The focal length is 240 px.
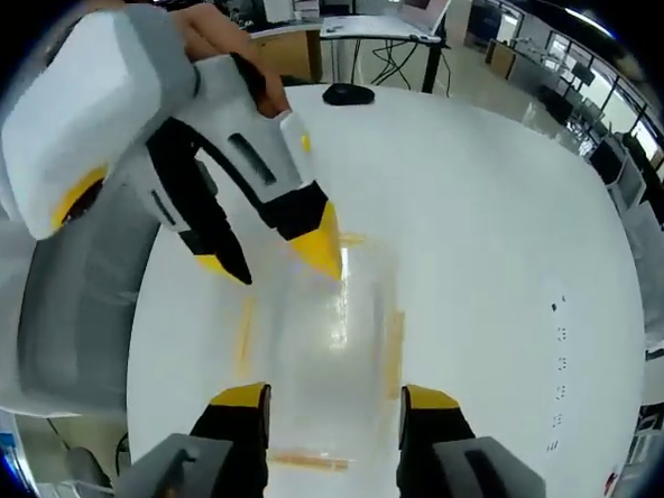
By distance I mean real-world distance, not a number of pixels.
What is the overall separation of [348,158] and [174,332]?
1.083 ft

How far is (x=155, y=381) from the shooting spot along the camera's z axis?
0.20 metres

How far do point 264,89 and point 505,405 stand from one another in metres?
0.34

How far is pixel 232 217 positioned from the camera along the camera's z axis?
29.3 cm

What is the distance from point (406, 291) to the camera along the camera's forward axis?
0.24 meters

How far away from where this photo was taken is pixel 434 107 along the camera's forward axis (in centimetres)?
41.4

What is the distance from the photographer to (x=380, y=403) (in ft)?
0.62

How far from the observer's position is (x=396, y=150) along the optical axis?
0.34m

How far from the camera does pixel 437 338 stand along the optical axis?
0.703ft

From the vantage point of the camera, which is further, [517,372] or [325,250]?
[517,372]

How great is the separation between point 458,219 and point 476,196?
0.06 meters

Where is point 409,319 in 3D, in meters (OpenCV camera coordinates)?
(0.080, 0.071, 0.225)

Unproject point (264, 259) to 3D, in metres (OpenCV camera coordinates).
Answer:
(-0.077, 0.012, 0.262)

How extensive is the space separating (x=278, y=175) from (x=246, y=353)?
0.649ft

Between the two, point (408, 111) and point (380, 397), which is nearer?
point (380, 397)

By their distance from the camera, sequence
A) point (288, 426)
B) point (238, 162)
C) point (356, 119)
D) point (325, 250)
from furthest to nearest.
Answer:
point (356, 119) > point (288, 426) > point (325, 250) > point (238, 162)

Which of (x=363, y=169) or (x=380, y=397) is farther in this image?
(x=363, y=169)

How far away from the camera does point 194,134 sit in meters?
0.07

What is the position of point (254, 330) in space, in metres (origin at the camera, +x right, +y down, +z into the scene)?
(-0.081, 0.083, 0.226)

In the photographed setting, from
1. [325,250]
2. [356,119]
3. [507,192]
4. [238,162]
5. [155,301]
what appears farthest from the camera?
[356,119]

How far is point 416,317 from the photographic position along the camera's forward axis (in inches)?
8.87

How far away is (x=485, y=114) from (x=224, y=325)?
67.0cm

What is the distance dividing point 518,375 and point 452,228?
205 millimetres
